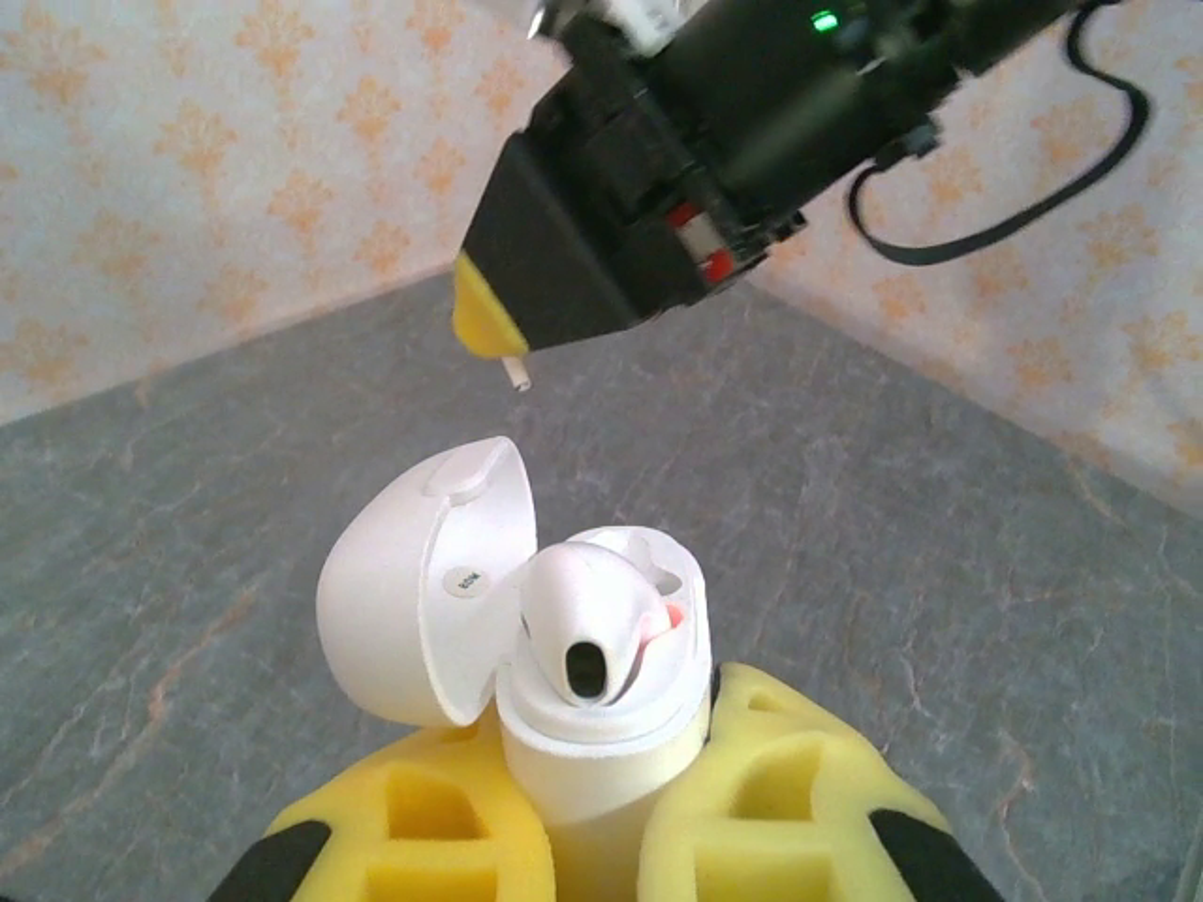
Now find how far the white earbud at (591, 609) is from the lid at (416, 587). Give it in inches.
about 0.6 inches
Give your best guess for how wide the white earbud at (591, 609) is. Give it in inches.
about 0.5 inches
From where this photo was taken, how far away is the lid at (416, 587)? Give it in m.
about 0.064 meters
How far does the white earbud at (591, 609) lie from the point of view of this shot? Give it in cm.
about 6.5 centimeters
